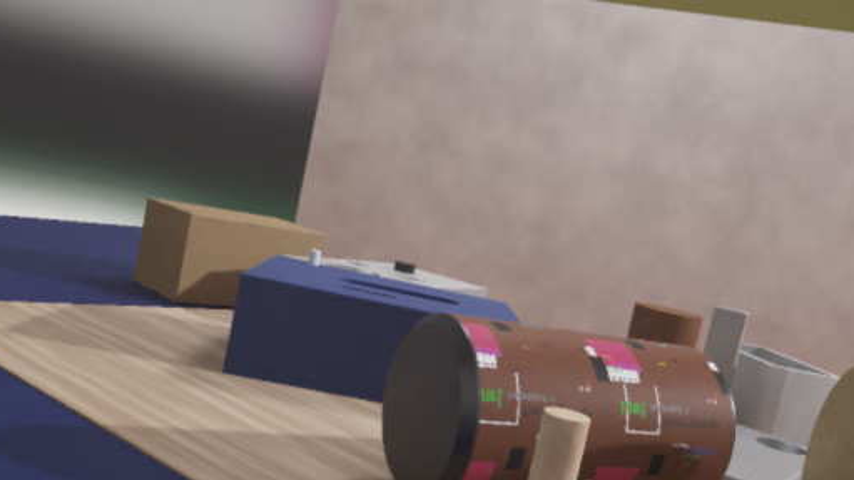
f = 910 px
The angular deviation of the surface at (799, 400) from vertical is 0°.
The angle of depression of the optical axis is 4°.
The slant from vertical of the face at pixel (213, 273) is 0°.
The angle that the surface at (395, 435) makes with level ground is 90°.
